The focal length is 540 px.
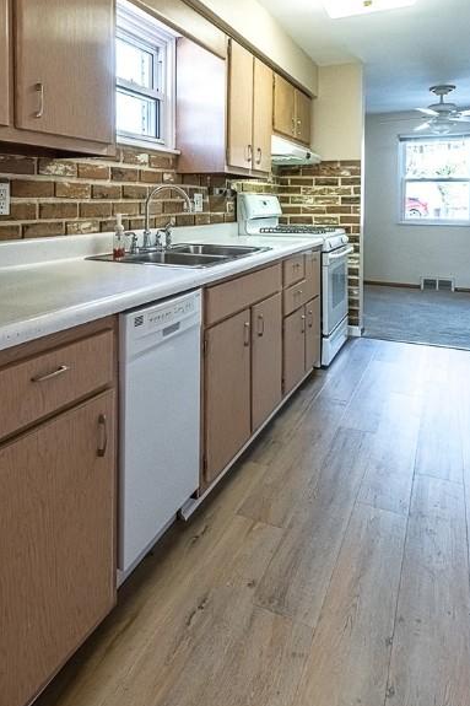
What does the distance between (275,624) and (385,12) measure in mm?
3537

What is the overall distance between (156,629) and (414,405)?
2.18m

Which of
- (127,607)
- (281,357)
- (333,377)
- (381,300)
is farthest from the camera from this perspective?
(381,300)

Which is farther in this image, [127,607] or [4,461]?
[127,607]

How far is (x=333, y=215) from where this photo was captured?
466cm

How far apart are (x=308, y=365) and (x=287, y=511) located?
5.08 feet

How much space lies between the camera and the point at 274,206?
4.30m

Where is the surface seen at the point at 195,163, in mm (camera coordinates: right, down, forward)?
(-213, -1027, 2836)

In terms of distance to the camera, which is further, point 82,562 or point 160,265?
point 160,265

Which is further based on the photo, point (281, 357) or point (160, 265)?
point (281, 357)

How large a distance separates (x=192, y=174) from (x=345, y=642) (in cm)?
242

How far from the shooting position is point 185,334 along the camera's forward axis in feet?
5.94

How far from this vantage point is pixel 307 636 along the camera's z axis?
1542 millimetres

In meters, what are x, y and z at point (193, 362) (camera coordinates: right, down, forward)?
(-0.15, 0.03, 1.88)

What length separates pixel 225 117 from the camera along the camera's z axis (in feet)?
9.16

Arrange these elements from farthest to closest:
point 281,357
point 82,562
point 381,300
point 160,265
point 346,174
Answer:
point 381,300 → point 346,174 → point 281,357 → point 160,265 → point 82,562

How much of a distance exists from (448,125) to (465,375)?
327 cm

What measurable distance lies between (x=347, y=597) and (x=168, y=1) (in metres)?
2.39

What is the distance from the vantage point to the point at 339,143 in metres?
4.51

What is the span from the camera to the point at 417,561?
73.3 inches

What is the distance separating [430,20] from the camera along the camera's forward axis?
3466 mm

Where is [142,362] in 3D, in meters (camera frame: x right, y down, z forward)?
(-0.27, 0.03, 1.55)

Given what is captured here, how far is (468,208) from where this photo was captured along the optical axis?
7.02 metres
